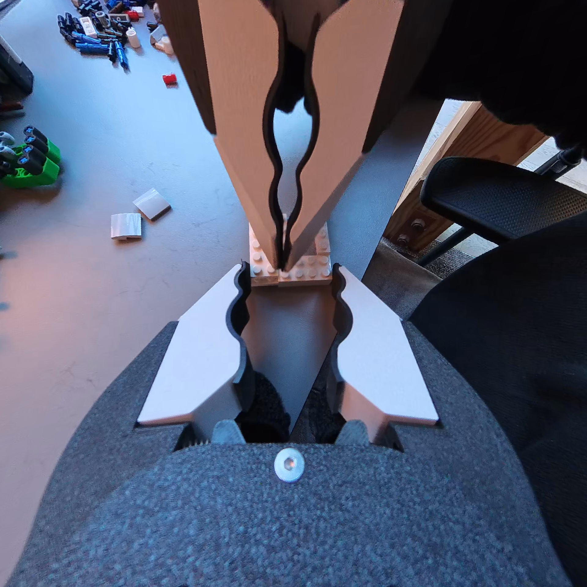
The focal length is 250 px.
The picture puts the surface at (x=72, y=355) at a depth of 13.1 centimeters.
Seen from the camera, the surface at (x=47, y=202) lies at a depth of 15.8 centimeters.
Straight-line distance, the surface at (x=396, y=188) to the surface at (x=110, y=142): 20.8 centimeters.
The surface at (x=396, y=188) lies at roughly 18.1 centimeters from the camera.
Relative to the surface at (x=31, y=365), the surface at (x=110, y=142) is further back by 4.7 centimeters.
